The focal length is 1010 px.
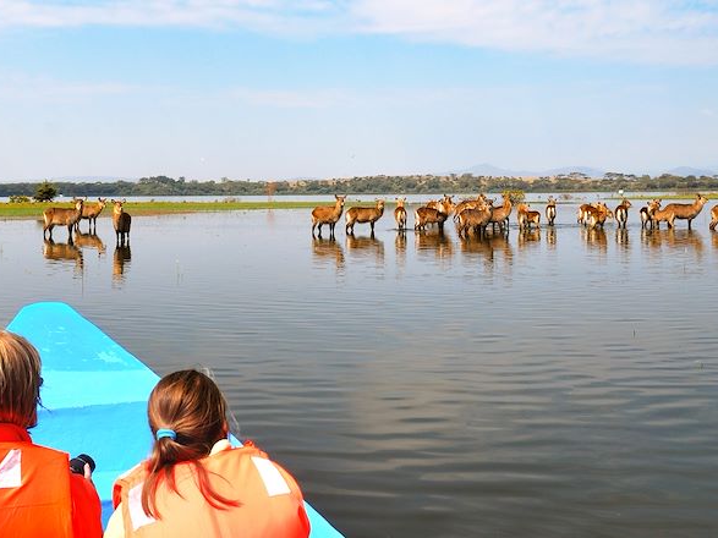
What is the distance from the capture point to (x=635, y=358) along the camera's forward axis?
37.9 ft

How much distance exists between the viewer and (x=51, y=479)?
3445 mm

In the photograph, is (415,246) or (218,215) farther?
(218,215)

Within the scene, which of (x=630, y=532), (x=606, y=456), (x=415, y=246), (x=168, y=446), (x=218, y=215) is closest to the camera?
(x=168, y=446)

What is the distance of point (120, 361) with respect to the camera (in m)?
8.63

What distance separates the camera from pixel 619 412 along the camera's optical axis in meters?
9.09

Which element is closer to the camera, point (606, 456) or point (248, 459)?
point (248, 459)

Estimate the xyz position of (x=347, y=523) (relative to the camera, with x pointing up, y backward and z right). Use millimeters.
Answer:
(-1591, -6327, -70)

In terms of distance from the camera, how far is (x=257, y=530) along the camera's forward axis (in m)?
3.35

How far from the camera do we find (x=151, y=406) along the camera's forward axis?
11.1 ft

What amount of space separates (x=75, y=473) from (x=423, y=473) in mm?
3991

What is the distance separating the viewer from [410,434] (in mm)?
8373

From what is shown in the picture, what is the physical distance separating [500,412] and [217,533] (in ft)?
19.8

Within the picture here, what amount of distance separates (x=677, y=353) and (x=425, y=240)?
23.6m

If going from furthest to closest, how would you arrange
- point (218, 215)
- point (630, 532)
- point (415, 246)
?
point (218, 215)
point (415, 246)
point (630, 532)

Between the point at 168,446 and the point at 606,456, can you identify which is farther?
the point at 606,456

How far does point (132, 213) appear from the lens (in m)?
65.0

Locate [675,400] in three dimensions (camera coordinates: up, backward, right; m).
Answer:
(-1.21, -9.55, 2.90)

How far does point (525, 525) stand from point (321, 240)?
29.8m

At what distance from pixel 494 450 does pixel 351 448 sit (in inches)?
43.3

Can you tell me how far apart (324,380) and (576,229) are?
111 feet

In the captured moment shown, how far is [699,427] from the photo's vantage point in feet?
28.3

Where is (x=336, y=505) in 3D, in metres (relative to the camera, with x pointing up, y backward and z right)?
(-1.55, -6.63, -0.15)
